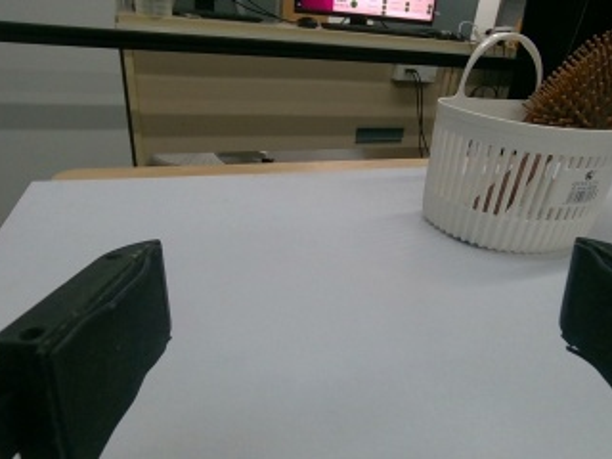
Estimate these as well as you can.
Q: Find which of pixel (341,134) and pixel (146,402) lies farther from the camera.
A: Pixel (341,134)
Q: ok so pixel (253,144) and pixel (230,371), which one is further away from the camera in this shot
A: Pixel (253,144)
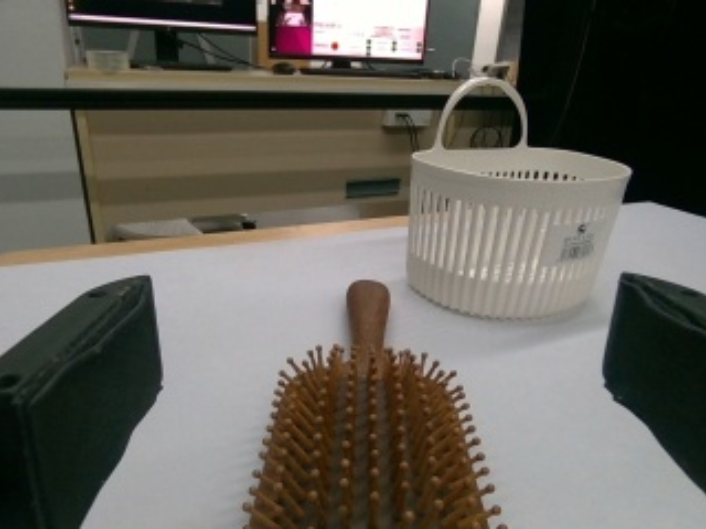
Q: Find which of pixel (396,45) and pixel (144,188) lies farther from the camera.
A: Pixel (396,45)
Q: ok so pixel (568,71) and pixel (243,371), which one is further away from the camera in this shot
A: Pixel (568,71)
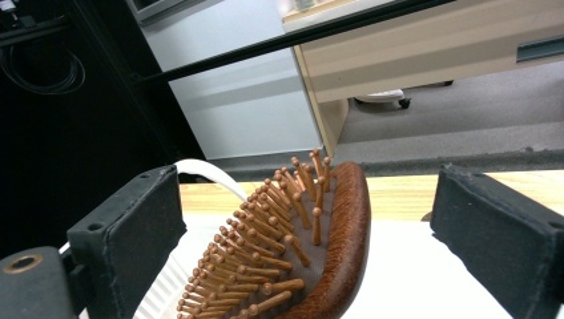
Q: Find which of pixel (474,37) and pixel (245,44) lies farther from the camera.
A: Pixel (245,44)
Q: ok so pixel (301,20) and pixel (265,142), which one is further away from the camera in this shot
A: Pixel (265,142)
